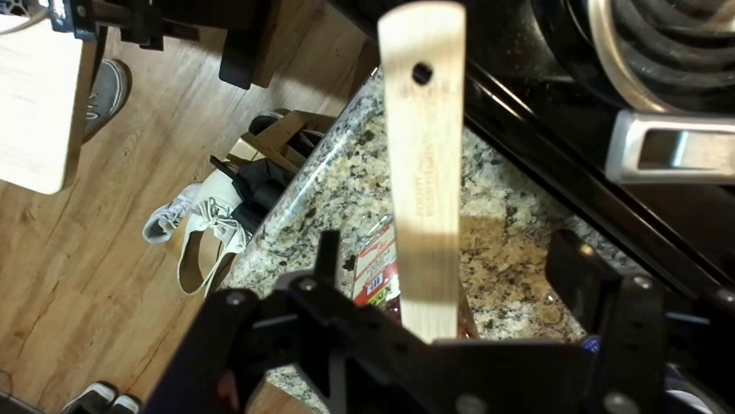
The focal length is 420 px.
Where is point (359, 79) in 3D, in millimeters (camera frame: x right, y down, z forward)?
(-29, -333, 1093)

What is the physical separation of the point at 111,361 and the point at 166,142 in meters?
0.819

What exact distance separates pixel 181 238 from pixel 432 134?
28.34 inches

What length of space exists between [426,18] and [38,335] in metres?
1.780

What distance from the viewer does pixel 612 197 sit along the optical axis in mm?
244

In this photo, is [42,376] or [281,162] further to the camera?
[42,376]

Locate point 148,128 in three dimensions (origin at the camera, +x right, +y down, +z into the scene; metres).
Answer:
(-0.607, -0.218, 1.154)

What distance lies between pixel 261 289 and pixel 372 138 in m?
0.153

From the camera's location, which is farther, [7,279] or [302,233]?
[7,279]

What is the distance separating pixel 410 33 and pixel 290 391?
34.3 cm

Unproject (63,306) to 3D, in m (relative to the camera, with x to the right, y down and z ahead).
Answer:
(-0.992, 0.317, 1.364)

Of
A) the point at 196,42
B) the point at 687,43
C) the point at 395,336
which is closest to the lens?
the point at 395,336

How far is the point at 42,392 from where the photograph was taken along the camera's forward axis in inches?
59.23

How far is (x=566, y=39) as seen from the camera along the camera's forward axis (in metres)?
0.217

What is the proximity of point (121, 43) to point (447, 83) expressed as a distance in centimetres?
123.0

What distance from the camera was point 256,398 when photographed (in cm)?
146.3

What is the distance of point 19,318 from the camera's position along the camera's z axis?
139.4cm

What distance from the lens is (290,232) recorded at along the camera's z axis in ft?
1.061

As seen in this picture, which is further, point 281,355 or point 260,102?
point 260,102

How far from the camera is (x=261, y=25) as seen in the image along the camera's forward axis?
38.73 inches

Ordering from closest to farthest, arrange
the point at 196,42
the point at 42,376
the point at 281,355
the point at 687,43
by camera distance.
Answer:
the point at 281,355, the point at 687,43, the point at 196,42, the point at 42,376

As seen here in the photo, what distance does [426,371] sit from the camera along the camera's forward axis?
0.077 metres

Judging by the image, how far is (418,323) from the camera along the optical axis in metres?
0.168
